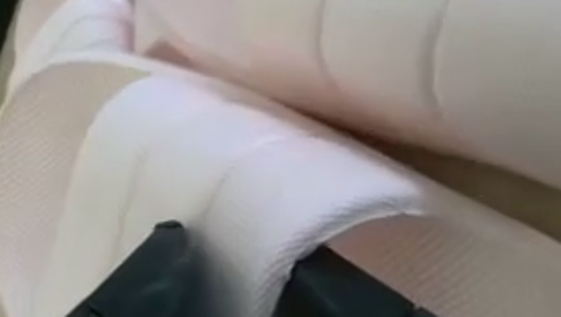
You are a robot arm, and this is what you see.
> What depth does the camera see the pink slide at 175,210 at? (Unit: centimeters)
Roughly 11.4 centimeters from the viewpoint.
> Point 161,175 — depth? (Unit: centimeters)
I'd estimate 12.1 centimeters.
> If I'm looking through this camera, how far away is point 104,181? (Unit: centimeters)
Close to 13.7 centimeters.
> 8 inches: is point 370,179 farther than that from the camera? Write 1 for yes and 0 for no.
0
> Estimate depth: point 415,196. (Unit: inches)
Close to 4.4 inches.
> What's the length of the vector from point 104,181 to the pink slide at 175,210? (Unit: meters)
That's roughly 0.030 meters.
